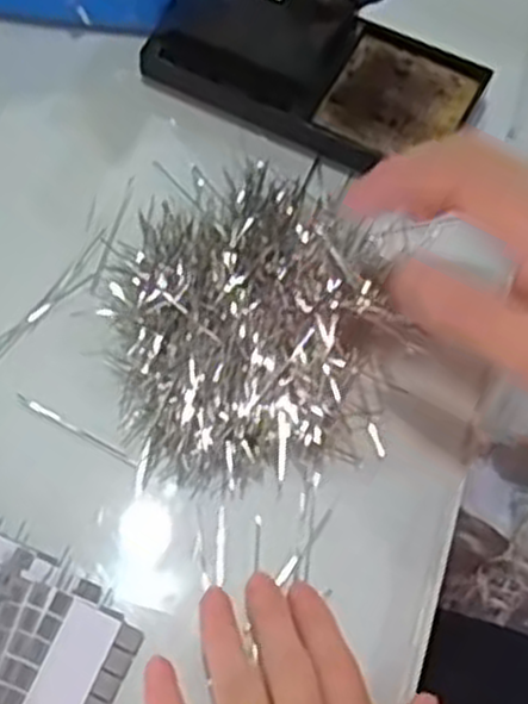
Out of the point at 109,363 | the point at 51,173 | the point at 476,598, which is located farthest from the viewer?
the point at 476,598

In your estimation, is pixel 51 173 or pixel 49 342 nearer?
pixel 49 342

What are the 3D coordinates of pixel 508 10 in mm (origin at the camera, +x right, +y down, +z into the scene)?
(126, -178, 541)

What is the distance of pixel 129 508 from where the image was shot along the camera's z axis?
0.400m

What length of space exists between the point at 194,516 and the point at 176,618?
0.146 ft

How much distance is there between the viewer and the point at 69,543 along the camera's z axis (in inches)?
15.25

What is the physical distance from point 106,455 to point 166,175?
149mm

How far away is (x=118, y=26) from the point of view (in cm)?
51.8

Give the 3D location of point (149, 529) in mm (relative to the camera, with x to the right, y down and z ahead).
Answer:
(-49, 76, 396)

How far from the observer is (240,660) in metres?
0.349

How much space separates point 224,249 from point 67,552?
0.526 ft

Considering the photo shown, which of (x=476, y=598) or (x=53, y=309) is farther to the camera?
(x=476, y=598)

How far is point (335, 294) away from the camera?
45.0cm

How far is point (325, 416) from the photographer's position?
423mm

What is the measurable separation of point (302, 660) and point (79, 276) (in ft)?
0.674

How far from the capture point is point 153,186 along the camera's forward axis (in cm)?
47.2

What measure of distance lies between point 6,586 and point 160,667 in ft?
0.274

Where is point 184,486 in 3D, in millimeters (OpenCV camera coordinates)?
(-35, 58, 405)

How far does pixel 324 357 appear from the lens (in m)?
0.436

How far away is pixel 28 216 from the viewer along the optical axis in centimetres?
47.2

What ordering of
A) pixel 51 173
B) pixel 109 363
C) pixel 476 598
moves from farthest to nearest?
pixel 476 598 > pixel 51 173 > pixel 109 363

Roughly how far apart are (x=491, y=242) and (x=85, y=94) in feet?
0.769

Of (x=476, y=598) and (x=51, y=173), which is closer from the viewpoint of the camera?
(x=51, y=173)
